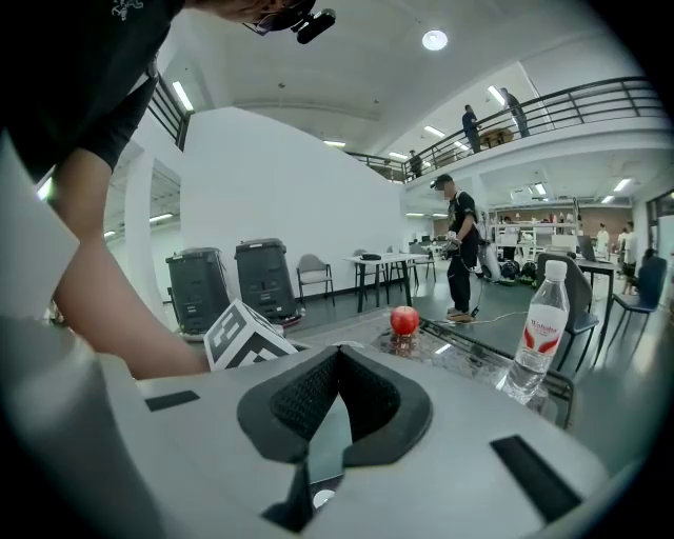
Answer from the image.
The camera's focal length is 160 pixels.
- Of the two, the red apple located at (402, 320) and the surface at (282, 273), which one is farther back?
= surface at (282, 273)
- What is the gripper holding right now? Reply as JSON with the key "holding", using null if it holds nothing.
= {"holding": null}
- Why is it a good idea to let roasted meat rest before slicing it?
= Resting helps the meat keep more of its juices when it is cut.
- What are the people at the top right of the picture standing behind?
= A balcony railing
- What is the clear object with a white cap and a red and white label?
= A plastic water bottle
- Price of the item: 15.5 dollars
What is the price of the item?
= 15.5 dollars
